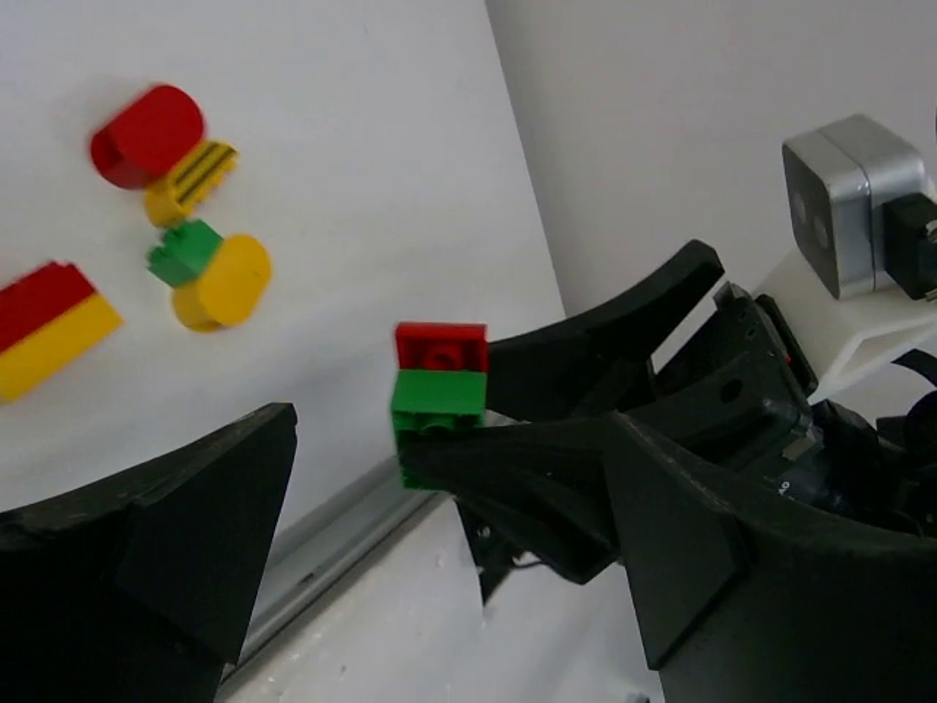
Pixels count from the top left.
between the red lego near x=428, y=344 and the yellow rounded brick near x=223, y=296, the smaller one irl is the red lego.
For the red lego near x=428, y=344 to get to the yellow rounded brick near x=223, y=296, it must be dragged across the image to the left.
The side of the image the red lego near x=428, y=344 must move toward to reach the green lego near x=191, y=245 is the left.
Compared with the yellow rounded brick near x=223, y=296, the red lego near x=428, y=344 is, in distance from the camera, closer.
